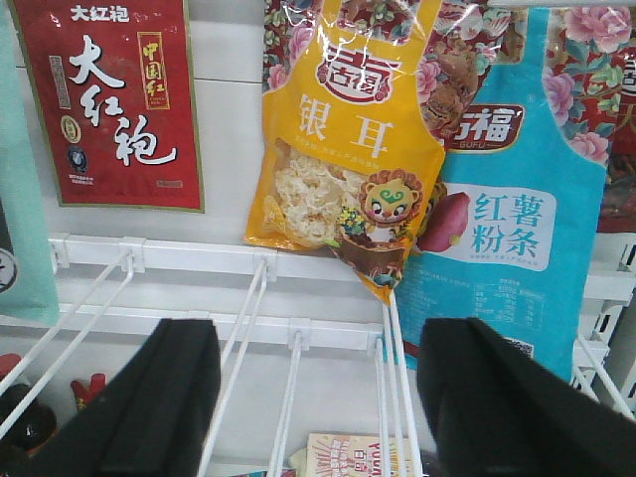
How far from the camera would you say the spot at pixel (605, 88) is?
The z-distance from the camera to the spot at pixel (605, 88) is 35.1 cm.
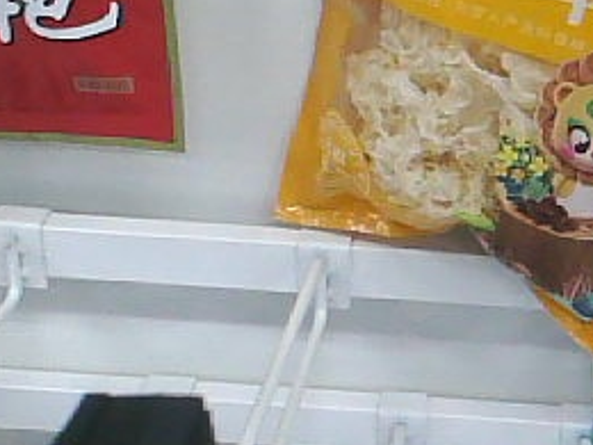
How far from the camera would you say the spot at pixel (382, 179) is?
The z-distance from the camera to the spot at pixel (382, 179) is 48.5 cm.
